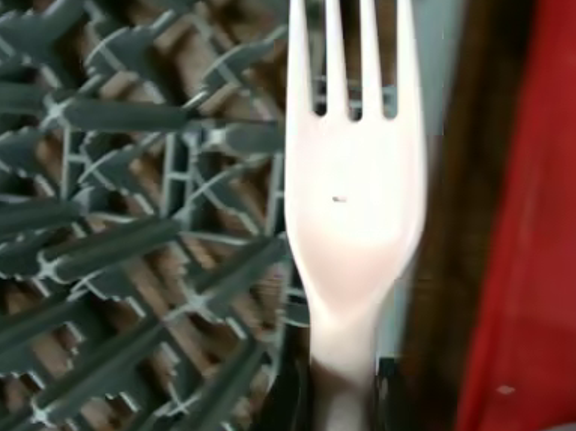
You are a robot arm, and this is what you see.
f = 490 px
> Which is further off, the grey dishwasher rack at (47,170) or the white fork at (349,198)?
the grey dishwasher rack
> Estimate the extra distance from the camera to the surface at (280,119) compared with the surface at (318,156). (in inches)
5 in
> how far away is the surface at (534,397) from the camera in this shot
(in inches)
9 in
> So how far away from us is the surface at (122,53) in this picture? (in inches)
9 in
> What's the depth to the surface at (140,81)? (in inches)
9 in
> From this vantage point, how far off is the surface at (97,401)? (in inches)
11 in
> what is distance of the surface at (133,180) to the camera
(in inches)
10 in
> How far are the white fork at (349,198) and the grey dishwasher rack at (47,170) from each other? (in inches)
8 in
